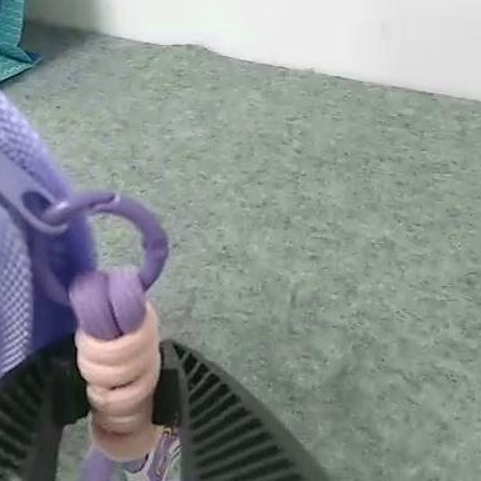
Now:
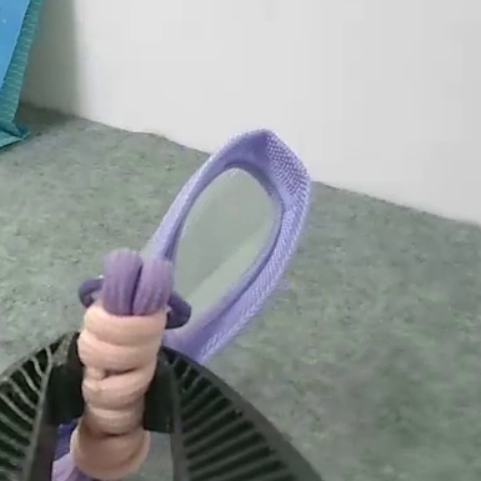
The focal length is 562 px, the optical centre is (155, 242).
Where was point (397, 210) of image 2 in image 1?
out of view
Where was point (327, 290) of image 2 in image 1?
[438, 236]
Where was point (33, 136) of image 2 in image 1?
[46, 62]
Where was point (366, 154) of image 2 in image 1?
[476, 46]
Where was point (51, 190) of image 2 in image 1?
[70, 127]
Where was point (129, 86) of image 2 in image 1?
out of view
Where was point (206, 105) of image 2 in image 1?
[256, 0]
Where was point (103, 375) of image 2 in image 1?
moved
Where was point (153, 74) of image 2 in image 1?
out of view
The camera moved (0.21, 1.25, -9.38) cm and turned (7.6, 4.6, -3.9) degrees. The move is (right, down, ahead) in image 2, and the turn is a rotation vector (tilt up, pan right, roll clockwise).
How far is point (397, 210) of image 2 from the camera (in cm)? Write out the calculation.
Same point in image 1: out of view, so can't triangulate
Estimated depth ≈ 48.9 cm
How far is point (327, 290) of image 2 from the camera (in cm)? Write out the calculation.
Same point in image 1: (438, 236)
Lens distortion: small
Corrected for the turn = (438, 236) rotated by (-7.6, -4.6, 3.9) degrees = (383, 327)
Disparity in x = 383 - 327 = 56 px
Pixels from centre = 383 - 155 = 228 px
Depth = (focal length × move right - pixels from centre × move ahead) / disparity = (562 × 0.21 - 228 × (-9.38)) / 56 = (118.02 - (-2138.64)) / 56 = 2256.66 / 56 = 40.3 cm
